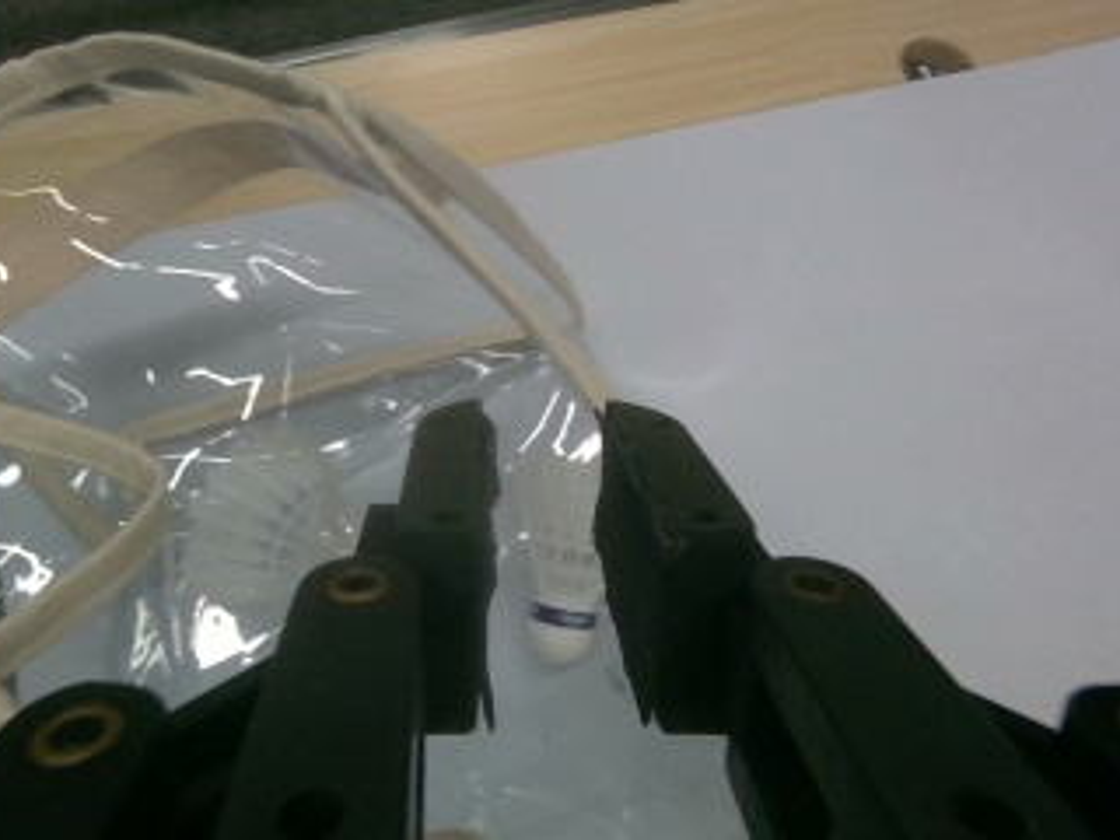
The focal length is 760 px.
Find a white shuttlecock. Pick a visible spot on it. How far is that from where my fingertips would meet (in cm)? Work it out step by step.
Where the fingertips would meet: at (534, 470), depth ≈ 11.4 cm
White shuttlecock: at (558, 481), depth ≈ 32.1 cm
Ahead = object depth - fingertip depth = 32.1 - 11.4 = 20.7 cm
Right of the fingertips ≈ 2.7 cm
Down from the fingertips ≈ 1.8 cm
Total distance = √(ahead² + right² + down²) = √(20.7² + 2.7² + 1.8²) = 21.0 cm
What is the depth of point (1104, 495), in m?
0.356
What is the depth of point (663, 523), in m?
0.081
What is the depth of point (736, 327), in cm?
36.6
